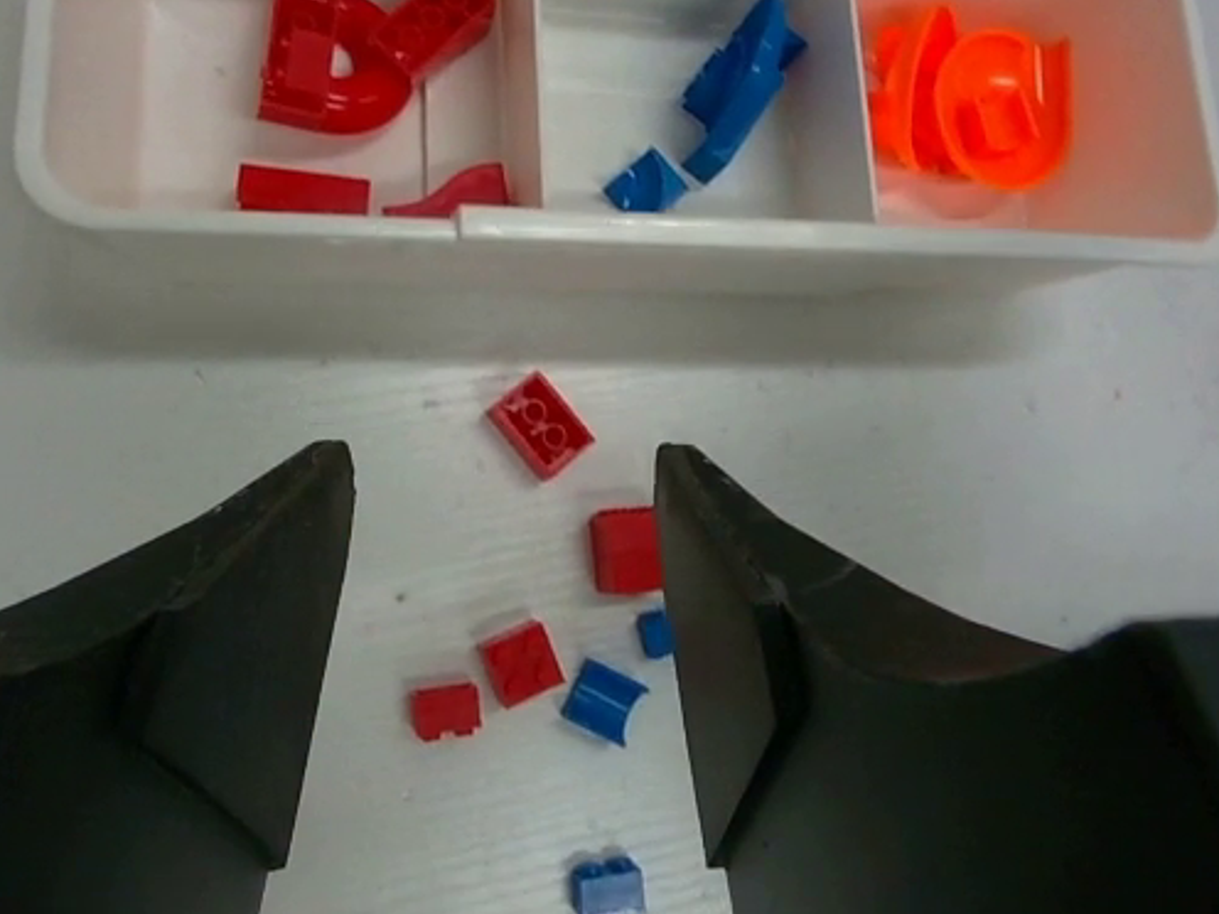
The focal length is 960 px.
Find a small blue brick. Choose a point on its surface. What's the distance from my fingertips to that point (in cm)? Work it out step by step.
Where the fingertips would meet: pixel (516, 465), depth ≈ 14.9 cm
Small blue brick: pixel (605, 888), depth ≈ 23.0 cm
Forward = object depth - fingertip depth = 23.0 - 14.9 = 8.1 cm
Right of the fingertips ≈ 1.8 cm
Down from the fingertips ≈ 11.1 cm
Straight-line distance = √(forward² + right² + down²) = √(8.1² + 1.8² + 11.1²) = 13.9 cm
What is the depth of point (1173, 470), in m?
0.299
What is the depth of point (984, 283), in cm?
27.3
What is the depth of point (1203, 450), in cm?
30.4
